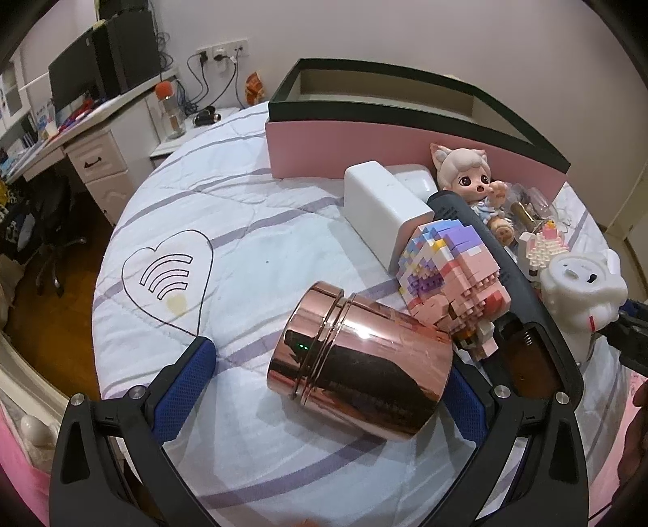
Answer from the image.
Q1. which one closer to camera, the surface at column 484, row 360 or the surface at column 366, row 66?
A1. the surface at column 484, row 360

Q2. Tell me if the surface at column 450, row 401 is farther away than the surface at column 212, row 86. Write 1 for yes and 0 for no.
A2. 0

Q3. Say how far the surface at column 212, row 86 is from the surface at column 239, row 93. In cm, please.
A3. 14.6 centimetres

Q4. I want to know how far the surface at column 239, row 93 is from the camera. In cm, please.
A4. 91.6 centimetres

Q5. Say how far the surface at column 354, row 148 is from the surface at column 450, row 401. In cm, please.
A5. 15.7 centimetres

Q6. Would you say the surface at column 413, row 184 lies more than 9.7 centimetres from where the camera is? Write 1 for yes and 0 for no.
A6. 1

